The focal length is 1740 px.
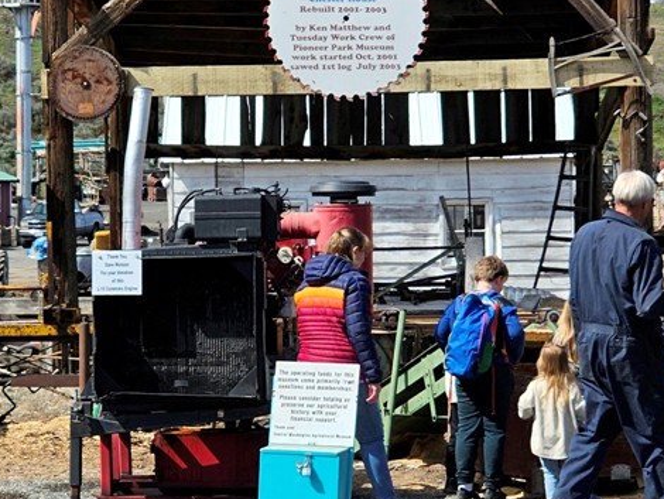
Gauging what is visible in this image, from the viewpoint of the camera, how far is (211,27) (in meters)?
19.1

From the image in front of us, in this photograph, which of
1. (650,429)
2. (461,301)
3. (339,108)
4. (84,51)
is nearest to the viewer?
(650,429)

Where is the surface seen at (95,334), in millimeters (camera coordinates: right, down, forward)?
(-1413, 506, 10395)

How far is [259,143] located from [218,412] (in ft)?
39.7

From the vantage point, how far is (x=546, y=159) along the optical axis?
22710mm

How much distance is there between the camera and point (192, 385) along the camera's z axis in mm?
10275

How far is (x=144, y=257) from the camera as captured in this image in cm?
1023

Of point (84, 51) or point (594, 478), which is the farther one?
point (84, 51)

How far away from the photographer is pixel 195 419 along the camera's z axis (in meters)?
10.2

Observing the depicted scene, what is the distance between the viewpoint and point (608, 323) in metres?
8.82

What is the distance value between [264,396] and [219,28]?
9.42m

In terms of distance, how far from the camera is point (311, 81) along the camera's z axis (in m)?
15.6

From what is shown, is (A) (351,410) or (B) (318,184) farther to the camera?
(B) (318,184)

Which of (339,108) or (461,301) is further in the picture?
(339,108)

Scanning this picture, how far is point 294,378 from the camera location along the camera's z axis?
9117 millimetres

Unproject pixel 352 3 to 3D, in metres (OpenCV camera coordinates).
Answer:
(0.18, -2.21, 15.65)

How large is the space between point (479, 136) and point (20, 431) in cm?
913

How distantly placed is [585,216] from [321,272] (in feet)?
34.8

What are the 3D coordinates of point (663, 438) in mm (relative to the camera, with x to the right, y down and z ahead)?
(1688, 965, 8858)

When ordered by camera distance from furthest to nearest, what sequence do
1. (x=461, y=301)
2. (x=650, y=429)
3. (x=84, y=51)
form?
(x=84, y=51)
(x=461, y=301)
(x=650, y=429)

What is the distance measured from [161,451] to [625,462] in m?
3.06

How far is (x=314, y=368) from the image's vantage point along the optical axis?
29.8ft

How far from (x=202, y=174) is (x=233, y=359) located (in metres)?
12.5
